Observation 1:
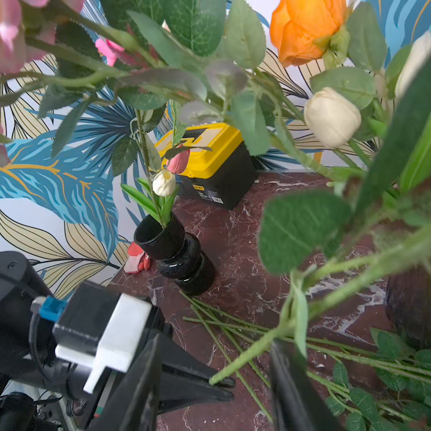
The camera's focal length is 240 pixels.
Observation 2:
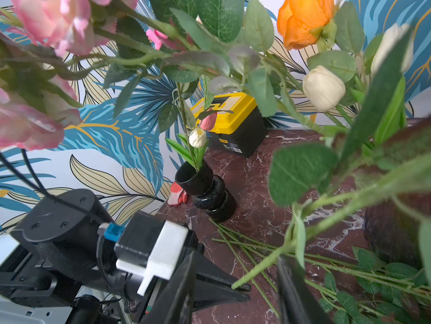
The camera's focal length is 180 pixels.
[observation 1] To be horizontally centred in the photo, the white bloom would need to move left.
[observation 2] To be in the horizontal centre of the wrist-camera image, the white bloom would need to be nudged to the left.
